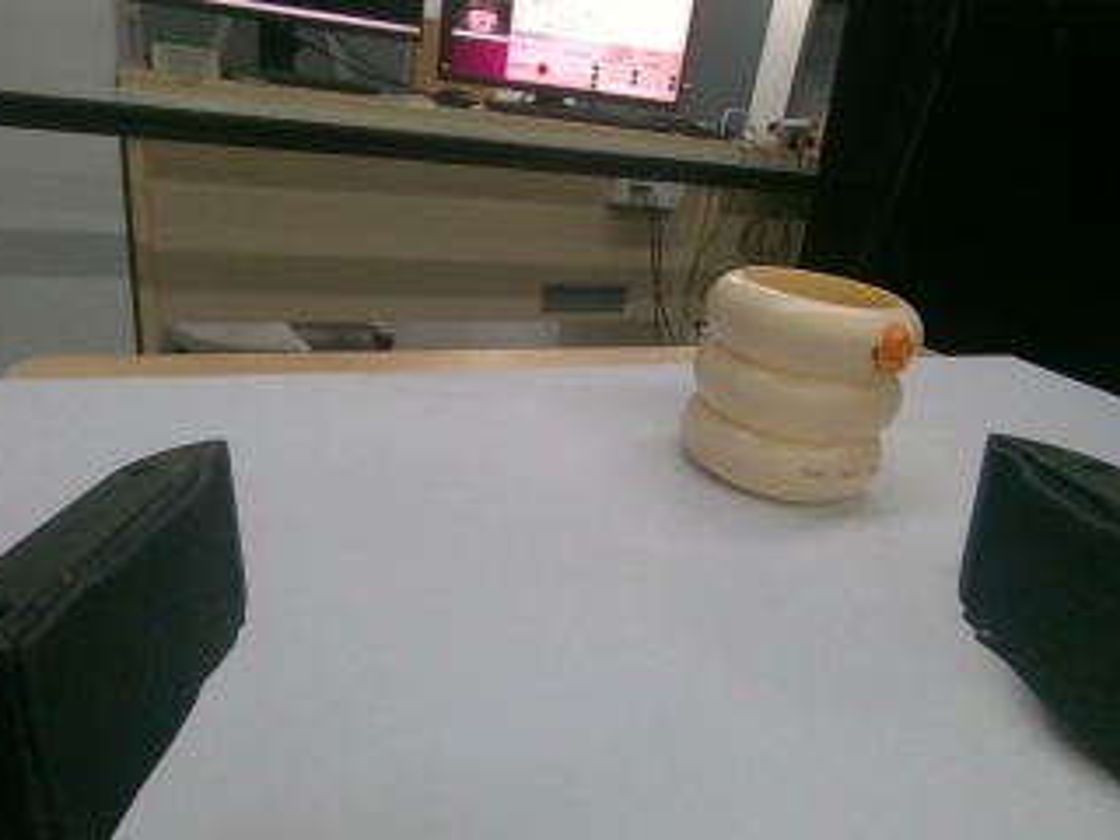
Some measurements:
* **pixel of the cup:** (799,383)
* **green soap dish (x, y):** no green soap dish in view
